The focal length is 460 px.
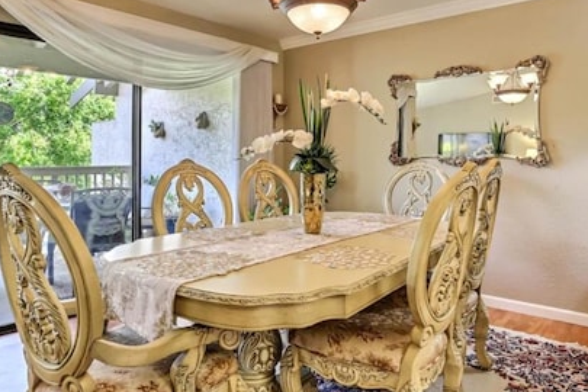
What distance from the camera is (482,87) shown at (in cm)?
348

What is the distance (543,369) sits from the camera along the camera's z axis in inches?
99.9

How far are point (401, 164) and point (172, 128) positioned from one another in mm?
2098

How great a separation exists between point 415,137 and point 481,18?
3.48ft

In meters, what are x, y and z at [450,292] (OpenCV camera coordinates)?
(0.56, 0.34, 1.67)

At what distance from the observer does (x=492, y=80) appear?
3.43 metres

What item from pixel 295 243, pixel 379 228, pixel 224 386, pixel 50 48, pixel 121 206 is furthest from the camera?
pixel 121 206

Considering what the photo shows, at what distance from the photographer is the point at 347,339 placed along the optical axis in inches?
65.7

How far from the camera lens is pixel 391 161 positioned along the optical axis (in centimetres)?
402

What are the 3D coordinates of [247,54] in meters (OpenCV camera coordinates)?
(-0.43, -1.30, 4.05)

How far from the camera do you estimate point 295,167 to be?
2.09m

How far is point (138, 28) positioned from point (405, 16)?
2190mm

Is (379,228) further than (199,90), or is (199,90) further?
(199,90)

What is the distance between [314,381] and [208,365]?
0.97 meters

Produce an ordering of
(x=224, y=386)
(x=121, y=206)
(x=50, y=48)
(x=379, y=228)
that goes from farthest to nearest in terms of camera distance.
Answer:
(x=121, y=206) → (x=50, y=48) → (x=379, y=228) → (x=224, y=386)

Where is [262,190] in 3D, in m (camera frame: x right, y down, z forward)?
(-0.20, -0.04, 2.91)

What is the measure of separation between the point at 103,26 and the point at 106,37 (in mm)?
75

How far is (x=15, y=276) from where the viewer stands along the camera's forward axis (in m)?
1.32

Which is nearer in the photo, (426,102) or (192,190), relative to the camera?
(192,190)

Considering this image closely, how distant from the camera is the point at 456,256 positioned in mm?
1643

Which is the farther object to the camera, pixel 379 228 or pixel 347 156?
pixel 347 156

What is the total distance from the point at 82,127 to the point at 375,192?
2518 mm

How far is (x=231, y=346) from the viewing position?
1504 millimetres
